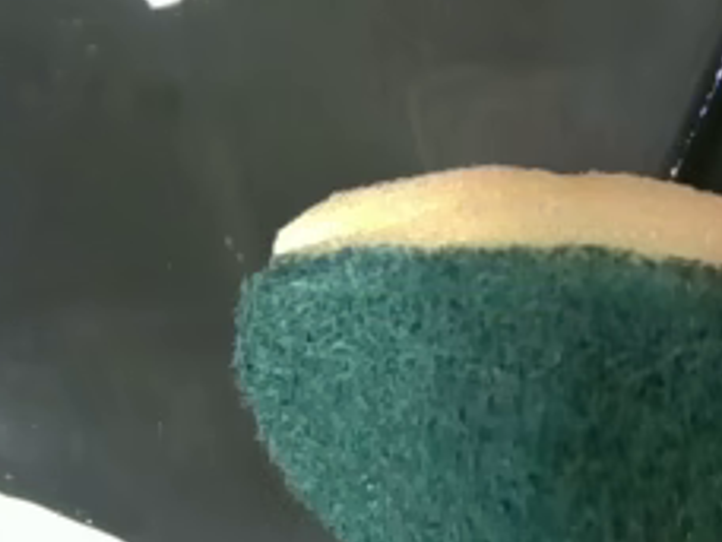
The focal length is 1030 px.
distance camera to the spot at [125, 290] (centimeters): 19.0
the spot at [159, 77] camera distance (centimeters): 18.0
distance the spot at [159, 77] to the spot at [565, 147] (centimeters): 6.8
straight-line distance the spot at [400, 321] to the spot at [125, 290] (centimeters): 12.8
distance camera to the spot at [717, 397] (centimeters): 6.7
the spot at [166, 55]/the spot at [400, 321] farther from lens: spot at [166, 55]
